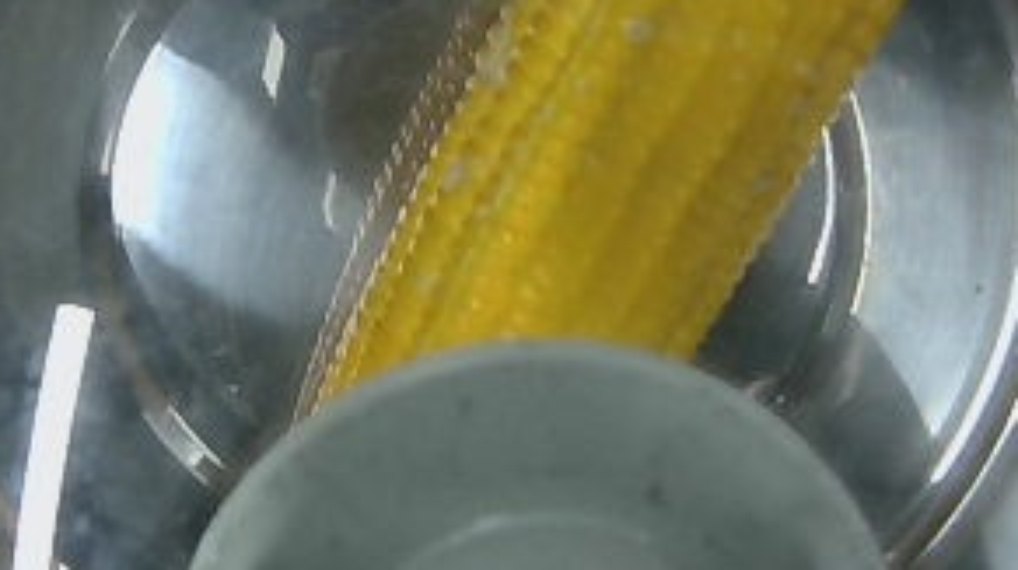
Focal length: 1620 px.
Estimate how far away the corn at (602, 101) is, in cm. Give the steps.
Physical size ≈ 4.9 cm
Endpoints: (487, 34), (780, 206)
Size in pixels = √((780 - 487)² + (206 - 34)²) = 340 px
Distance from the camera = focal length · physical size / size in pixels = 1620 · 4.9 / 340 = 23.3 cm
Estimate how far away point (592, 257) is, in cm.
22.4
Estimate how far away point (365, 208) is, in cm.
26.9
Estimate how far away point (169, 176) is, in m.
0.264
